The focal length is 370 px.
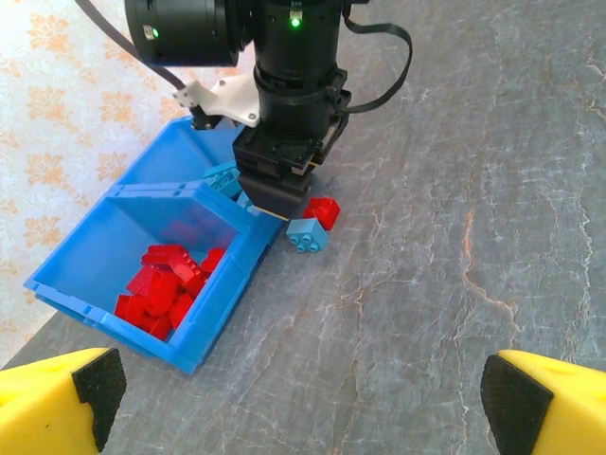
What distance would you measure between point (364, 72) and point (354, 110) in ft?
1.139

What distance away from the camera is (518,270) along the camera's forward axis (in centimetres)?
28.7

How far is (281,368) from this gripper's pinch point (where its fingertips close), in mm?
255

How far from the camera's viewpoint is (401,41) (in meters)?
0.632

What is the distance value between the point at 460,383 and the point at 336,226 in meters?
0.206

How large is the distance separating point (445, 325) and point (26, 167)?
0.591 m

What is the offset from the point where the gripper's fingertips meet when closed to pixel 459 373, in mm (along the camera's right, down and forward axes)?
(112, 68, 167)

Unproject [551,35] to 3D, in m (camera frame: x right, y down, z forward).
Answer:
(0.310, -0.236, 0.453)

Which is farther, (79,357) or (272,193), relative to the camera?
(272,193)

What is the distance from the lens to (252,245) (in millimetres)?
391

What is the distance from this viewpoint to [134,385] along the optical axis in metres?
0.403

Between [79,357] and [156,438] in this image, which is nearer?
[79,357]

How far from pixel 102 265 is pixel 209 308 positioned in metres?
0.211

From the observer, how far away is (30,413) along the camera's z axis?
0.063m

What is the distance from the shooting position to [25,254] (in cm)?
56.1

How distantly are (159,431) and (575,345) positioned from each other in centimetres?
35.0

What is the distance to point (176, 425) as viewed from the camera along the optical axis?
34.5 centimetres

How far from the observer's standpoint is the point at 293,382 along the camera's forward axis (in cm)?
31.7

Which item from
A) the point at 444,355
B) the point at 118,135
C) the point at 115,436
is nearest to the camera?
the point at 444,355

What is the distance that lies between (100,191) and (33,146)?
0.111m

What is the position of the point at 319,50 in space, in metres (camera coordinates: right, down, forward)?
(0.014, -0.113, 0.237)

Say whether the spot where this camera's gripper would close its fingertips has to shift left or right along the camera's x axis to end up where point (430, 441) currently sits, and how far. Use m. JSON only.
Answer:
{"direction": "right", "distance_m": 0.086}

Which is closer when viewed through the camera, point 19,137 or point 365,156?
point 365,156

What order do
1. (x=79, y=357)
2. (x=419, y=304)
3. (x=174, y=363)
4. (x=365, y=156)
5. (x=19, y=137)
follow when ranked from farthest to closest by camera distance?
(x=19, y=137), (x=365, y=156), (x=174, y=363), (x=419, y=304), (x=79, y=357)

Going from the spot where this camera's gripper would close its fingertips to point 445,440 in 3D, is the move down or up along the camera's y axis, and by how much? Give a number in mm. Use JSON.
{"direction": "down", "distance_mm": 102}

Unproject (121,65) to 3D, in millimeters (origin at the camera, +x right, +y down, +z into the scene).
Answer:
(-281, -259, 588)

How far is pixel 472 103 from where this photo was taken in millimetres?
441
